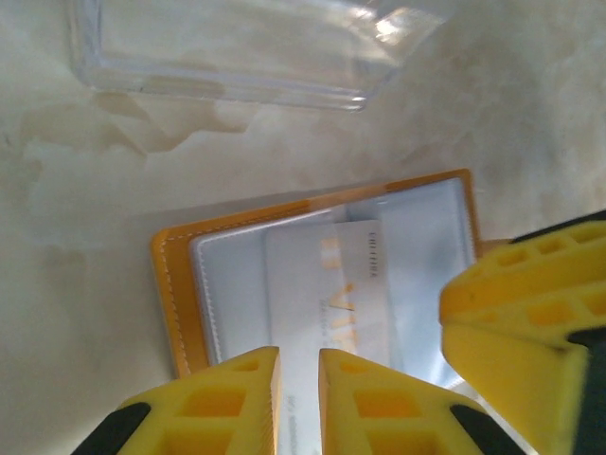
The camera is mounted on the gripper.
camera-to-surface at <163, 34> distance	11.5 centimetres.
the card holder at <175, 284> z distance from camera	11.3 centimetres.
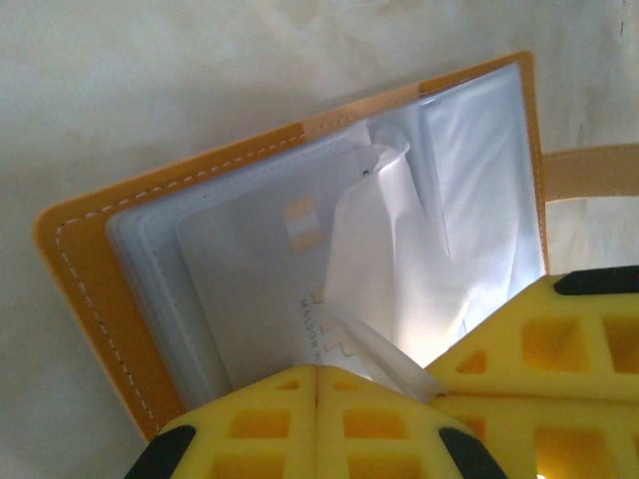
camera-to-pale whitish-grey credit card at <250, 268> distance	8.3 centimetres.
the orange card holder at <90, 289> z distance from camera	7.1 centimetres.
